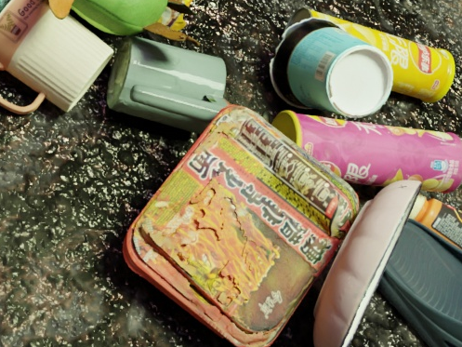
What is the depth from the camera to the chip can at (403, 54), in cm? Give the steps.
Edges: (291, 22), (455, 71)
True size parallel to the image plane: about 21.3 cm
Apparent size = sqrt((455 - 291)^2 + (71 - 22)^2) = 171 px
Focal length: about 850 px
Depth = focal length * true size / apparent size = 850 * 21.3 / 171 = 105.9 cm
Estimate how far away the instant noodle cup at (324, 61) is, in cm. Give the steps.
Edges: (270, 68), (392, 68)
True size parallel to the image plane: about 13.6 cm
Apparent size = 392 - 270 = 122 px
Depth = focal length * true size / apparent size = 850 * 13.6 / 122 = 94.8 cm
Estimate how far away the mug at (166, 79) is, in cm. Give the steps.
Edges: (110, 72), (226, 102)
True size parallel to the image plane: about 12.2 cm
Apparent size = sqrt((226 - 110)^2 + (102 - 72)^2) = 120 px
Depth = focal length * true size / apparent size = 850 * 12.2 / 120 = 86.4 cm
